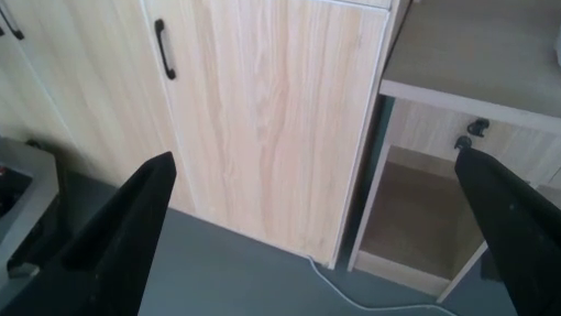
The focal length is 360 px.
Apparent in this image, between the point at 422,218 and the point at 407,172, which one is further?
the point at 407,172

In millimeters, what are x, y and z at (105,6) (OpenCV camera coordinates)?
(-338, -291, 709)

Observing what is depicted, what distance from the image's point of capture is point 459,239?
0.990 m

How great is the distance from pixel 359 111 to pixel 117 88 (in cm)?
56.6

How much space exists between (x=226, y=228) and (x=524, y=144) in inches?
33.97

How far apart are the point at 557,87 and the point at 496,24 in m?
0.204

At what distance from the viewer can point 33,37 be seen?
2.783 feet

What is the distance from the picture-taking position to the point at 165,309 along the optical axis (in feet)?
3.299

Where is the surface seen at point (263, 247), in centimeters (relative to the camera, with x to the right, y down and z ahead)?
(-5.4, 28.9, 113.8)

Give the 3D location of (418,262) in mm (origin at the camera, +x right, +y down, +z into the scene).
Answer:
(383, 293, 985)

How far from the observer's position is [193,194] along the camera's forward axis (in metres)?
1.034

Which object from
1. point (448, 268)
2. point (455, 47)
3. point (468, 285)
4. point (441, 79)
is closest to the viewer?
point (441, 79)

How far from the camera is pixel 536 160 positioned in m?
0.613

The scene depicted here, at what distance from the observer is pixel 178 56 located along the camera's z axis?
0.723 meters

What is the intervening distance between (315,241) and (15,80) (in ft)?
3.046

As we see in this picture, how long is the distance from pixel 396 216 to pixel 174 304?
70.4 cm

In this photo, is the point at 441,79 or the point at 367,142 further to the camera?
the point at 367,142

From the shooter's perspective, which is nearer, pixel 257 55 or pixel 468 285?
pixel 257 55

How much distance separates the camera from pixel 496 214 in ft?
0.346

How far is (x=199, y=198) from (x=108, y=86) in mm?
381

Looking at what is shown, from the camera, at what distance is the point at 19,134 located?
1201 millimetres

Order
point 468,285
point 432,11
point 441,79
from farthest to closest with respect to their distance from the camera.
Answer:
1. point 468,285
2. point 432,11
3. point 441,79

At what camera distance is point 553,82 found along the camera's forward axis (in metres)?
0.604
